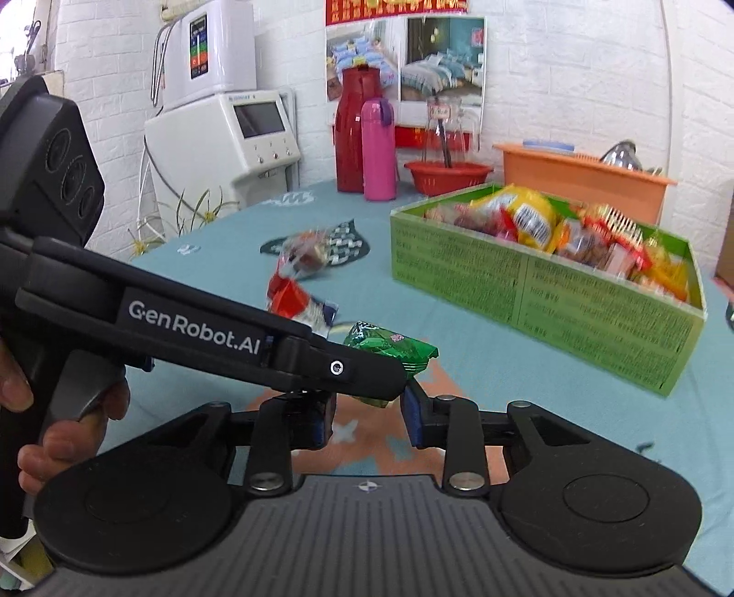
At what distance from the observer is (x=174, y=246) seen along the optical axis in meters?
0.489

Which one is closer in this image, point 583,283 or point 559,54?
point 583,283

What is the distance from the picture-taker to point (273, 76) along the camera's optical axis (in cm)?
80.2

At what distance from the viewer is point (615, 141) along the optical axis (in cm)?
53.6

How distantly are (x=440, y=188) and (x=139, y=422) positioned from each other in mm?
604

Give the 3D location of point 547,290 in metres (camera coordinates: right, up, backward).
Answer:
(0.125, 0.006, -0.217)

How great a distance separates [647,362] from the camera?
0.566ft

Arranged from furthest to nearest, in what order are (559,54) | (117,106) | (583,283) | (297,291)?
1. (117,106)
2. (559,54)
3. (297,291)
4. (583,283)

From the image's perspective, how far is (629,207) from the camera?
39.8 cm

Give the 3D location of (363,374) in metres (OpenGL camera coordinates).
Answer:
(-0.002, -0.021, -0.093)

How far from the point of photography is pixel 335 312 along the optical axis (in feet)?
0.934

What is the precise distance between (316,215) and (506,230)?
37.8 cm

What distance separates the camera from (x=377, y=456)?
0.545 ft

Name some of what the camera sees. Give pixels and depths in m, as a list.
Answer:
- red flask [350,131]: 0.670 m

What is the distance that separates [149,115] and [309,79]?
1.907 ft

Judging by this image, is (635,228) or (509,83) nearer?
(635,228)

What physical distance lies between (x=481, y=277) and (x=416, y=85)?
24.17 inches

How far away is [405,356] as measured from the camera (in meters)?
0.138
